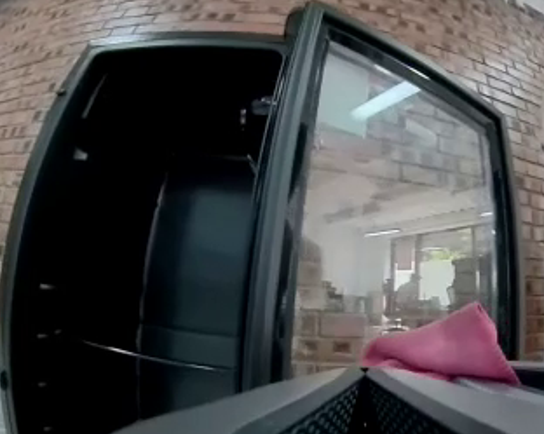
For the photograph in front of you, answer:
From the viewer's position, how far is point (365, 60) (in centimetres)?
30.6

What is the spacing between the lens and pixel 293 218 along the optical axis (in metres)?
0.218

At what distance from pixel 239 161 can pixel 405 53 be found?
1.433 feet

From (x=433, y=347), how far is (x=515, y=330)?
257 millimetres

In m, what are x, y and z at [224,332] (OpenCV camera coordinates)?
(-0.111, 0.241, 0.552)

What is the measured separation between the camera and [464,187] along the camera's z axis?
12.21 inches

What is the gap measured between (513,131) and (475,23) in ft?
2.014

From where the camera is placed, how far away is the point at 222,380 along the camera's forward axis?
0.524 metres

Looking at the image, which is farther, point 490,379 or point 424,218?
point 424,218

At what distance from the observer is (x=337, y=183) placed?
10.65 inches

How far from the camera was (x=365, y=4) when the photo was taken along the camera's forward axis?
86.2 cm

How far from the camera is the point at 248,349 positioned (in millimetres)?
182

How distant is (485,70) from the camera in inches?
29.12

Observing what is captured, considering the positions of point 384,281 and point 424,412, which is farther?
point 384,281

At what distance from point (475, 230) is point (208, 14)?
1119 mm

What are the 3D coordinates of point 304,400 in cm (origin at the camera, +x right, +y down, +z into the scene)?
(0.7, 5.8, 7.4)
